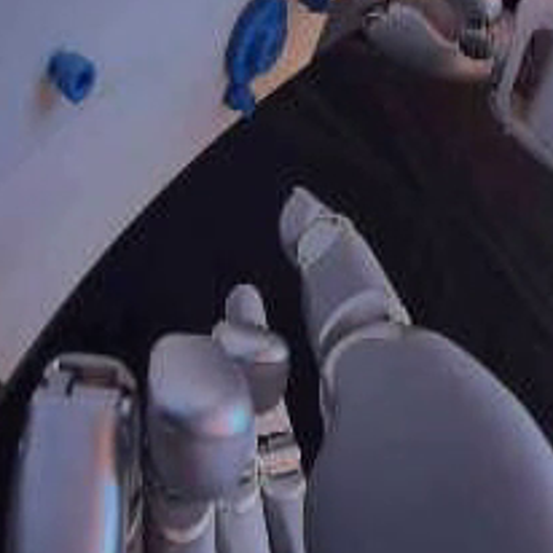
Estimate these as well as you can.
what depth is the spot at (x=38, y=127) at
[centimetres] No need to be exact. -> about 13 centimetres
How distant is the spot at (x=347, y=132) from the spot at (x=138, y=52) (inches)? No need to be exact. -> about 31 inches
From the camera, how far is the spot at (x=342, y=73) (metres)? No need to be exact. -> about 1.01 metres
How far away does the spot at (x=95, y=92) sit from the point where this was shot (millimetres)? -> about 154 millimetres
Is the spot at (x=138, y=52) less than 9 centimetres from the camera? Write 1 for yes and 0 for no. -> 0
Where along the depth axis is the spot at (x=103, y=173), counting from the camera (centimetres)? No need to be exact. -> about 20 centimetres
